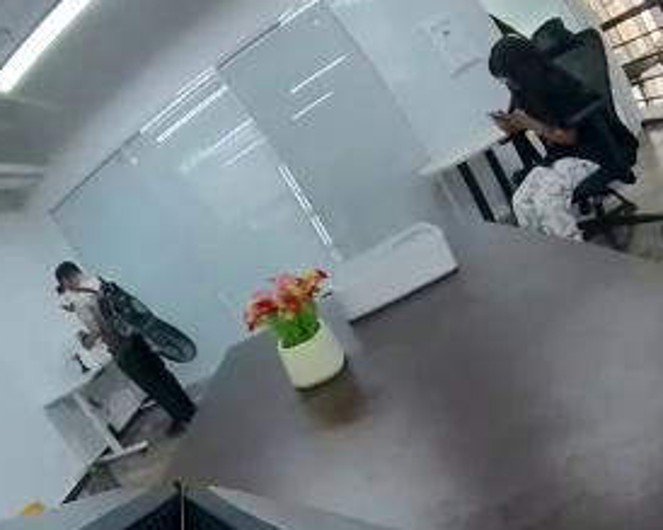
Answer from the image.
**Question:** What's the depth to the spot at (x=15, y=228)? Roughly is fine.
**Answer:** ~8 ft

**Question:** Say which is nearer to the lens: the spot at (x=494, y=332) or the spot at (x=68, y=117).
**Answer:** The spot at (x=494, y=332)

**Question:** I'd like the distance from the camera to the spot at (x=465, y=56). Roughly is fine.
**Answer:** ~10 ft

